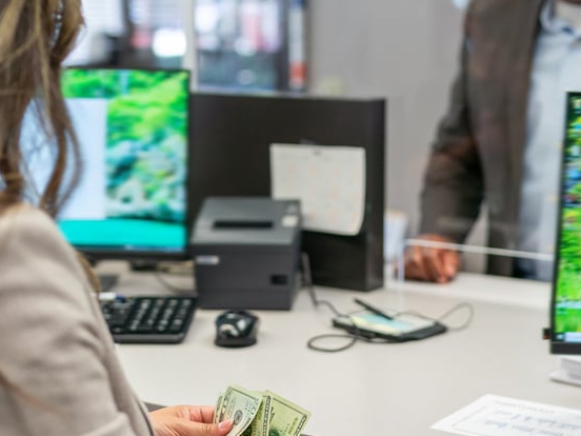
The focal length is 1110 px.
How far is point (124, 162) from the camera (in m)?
1.96
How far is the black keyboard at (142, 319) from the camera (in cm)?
178.1
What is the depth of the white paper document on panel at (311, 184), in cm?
205.3
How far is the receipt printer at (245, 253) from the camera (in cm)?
193.1
